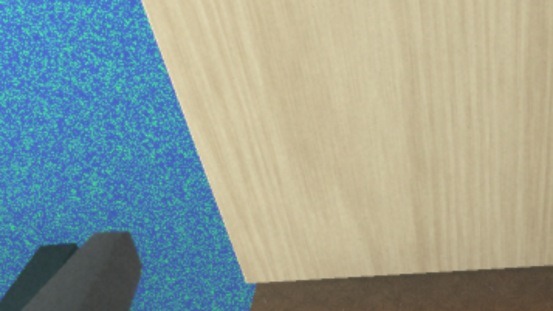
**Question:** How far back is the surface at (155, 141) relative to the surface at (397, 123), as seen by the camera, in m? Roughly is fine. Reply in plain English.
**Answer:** Behind the surface at (397, 123), at a greater camera distance, sits the surface at (155, 141), by 1.2 meters.

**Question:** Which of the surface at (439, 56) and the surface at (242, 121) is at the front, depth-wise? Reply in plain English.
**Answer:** In the comparison between the surface at (439, 56) and the surface at (242, 121), the closer to the camera is the surface at (439, 56).

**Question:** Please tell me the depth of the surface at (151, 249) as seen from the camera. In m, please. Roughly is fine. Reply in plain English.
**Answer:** The surface at (151, 249) is at a depth of 2.0 meters.

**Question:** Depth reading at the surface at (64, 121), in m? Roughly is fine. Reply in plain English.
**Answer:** The surface at (64, 121) appears at a camera distance of 1.7 meters.

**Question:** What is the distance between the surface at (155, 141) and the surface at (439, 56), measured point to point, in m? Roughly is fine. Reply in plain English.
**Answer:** Taking depth into account, the surface at (155, 141) and the surface at (439, 56) are 1.3 meters apart.

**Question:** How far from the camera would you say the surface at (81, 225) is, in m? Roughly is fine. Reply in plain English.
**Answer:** Relative to the camera, the surface at (81, 225) sits at a depth of 2.0 meters.

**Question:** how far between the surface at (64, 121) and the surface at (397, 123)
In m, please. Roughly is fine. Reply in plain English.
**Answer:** The vector from the surface at (64, 121) to the surface at (397, 123) has a length of 1.4 meters.

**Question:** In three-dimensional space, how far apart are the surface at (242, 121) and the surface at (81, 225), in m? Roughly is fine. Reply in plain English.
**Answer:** The Euclidean distance from the surface at (242, 121) to the surface at (81, 225) measures 1.6 meters.

